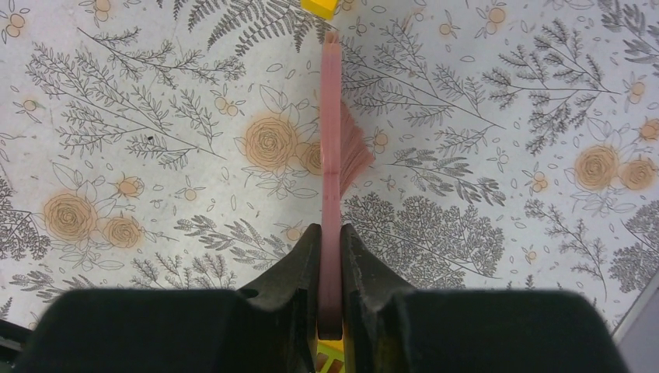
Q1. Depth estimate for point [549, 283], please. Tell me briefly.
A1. 30.7cm.

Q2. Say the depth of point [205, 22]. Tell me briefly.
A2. About 24.6cm from the camera.

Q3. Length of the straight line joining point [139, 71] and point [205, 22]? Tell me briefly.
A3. roughly 6.2cm

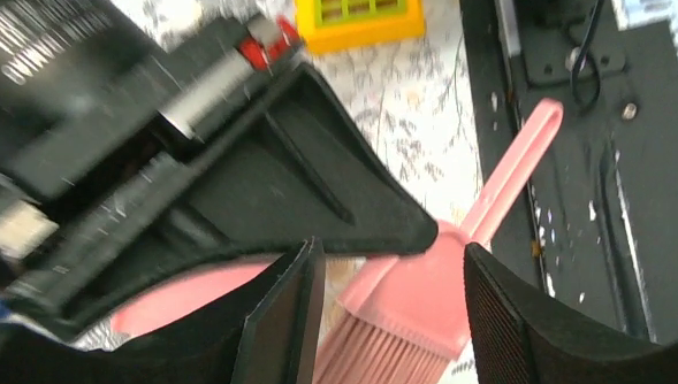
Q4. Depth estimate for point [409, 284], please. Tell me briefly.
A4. 18.5cm.

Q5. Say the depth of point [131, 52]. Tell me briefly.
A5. About 13.7cm from the camera.

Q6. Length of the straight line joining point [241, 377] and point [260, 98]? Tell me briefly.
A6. roughly 9.4cm

